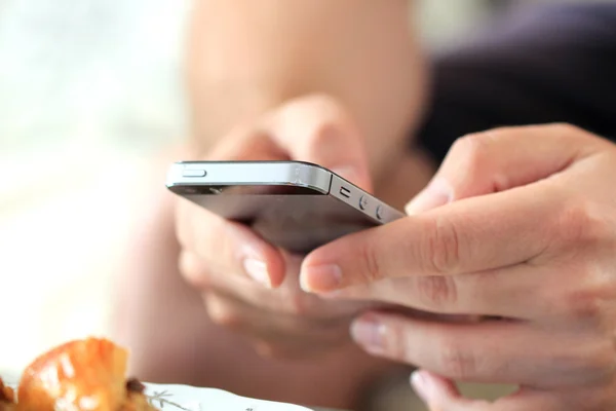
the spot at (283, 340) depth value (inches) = 19.3
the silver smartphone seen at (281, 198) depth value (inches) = 13.6
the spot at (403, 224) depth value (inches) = 14.6
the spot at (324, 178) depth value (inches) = 13.0
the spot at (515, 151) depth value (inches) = 15.6
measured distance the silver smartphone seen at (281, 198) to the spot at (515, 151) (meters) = 0.104
